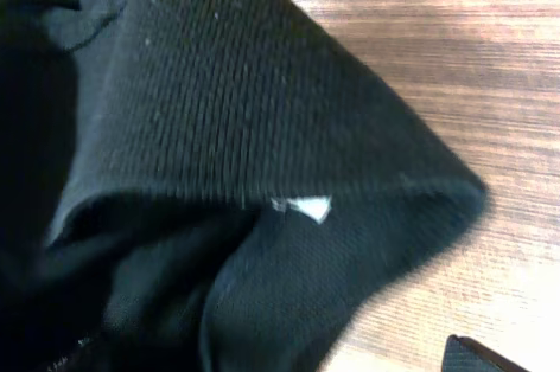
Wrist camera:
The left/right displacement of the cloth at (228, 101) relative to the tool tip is 0.014 m left.
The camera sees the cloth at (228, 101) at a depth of 0.089 m.
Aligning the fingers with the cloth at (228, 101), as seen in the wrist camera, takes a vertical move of 0.057 m up.
